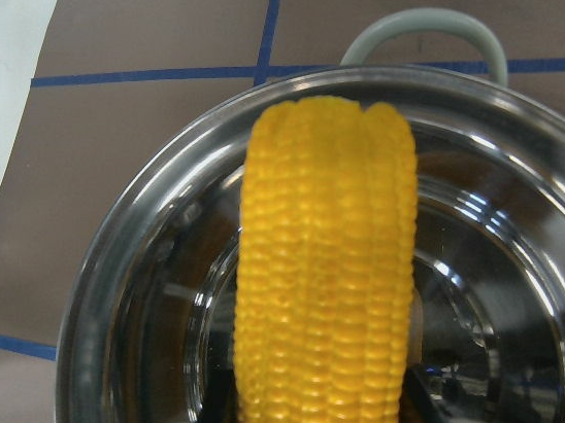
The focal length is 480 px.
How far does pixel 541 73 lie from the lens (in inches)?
12.20

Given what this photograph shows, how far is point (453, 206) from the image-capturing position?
0.774 ft

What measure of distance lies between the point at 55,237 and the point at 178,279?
18.9 cm

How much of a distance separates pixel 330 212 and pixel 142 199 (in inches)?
4.75

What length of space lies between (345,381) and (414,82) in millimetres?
124

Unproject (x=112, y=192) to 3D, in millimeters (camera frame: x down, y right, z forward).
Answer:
(-15, -138, 385)

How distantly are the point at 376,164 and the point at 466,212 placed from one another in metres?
0.115

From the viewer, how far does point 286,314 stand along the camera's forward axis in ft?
0.446

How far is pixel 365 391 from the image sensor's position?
5.24 inches

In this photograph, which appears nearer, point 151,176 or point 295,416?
point 295,416

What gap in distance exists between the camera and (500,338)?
23.9 cm

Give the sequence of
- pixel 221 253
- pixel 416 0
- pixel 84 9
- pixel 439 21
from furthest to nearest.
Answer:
pixel 84 9 > pixel 416 0 > pixel 221 253 > pixel 439 21

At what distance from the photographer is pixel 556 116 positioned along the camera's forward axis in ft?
0.571

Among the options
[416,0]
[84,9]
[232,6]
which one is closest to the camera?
[416,0]

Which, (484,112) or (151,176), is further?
(151,176)

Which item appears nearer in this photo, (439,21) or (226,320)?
(439,21)

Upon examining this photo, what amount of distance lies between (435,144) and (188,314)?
0.160 meters

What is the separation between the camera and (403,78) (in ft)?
0.647

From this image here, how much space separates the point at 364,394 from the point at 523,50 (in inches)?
10.93

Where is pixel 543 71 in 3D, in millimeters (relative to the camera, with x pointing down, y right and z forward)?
(-90, 167, 310)

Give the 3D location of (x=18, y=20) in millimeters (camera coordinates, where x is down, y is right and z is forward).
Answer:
(-204, -280, 504)

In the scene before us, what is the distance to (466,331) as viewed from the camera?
0.251m

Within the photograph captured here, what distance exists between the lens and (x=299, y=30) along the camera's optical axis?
0.376 meters
